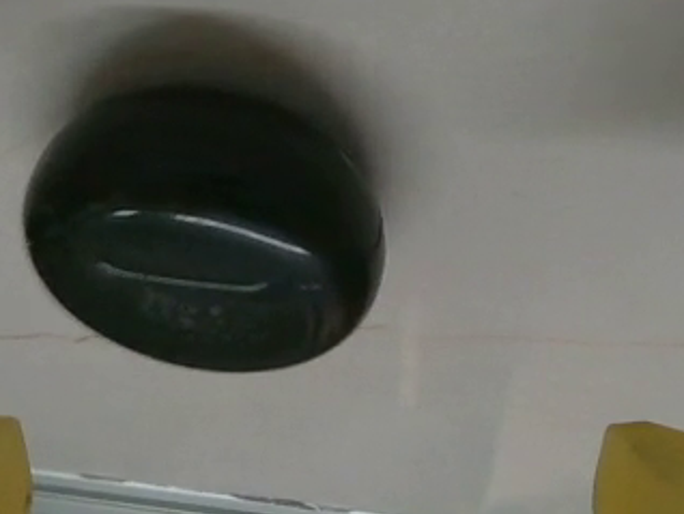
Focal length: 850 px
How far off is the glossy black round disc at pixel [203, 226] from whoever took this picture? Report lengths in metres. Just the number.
0.103
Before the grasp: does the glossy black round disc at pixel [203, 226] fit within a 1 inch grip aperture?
No.
